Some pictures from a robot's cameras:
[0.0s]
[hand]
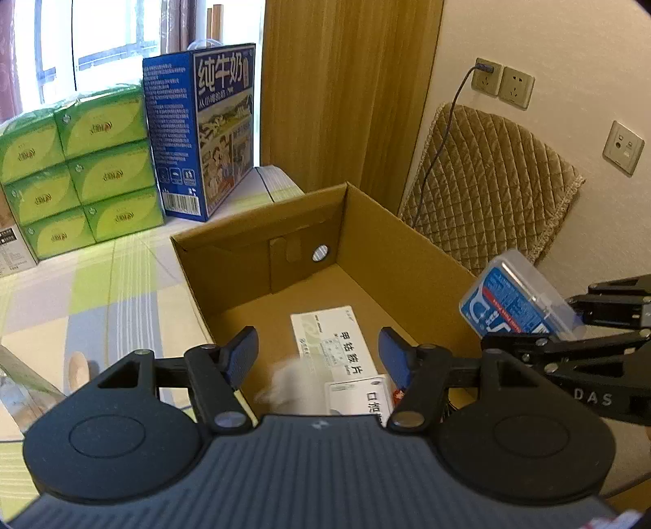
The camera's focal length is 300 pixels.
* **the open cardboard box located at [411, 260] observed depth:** 31.4 cm
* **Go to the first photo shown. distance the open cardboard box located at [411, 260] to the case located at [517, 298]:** 16.5 cm
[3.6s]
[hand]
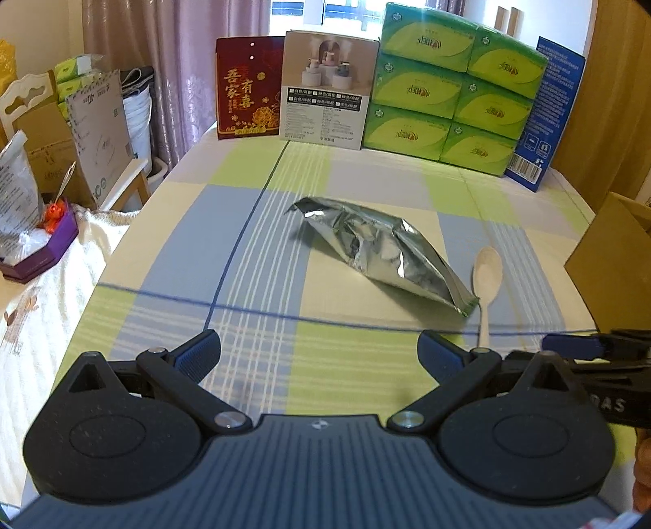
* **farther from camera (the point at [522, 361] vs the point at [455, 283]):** the point at [455, 283]
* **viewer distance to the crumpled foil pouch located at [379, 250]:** 25.3 cm
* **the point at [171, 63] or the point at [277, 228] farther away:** the point at [171, 63]
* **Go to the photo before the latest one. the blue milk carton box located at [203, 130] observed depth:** 40.4 cm
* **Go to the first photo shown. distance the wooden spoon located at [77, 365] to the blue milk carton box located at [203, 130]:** 36.7 cm
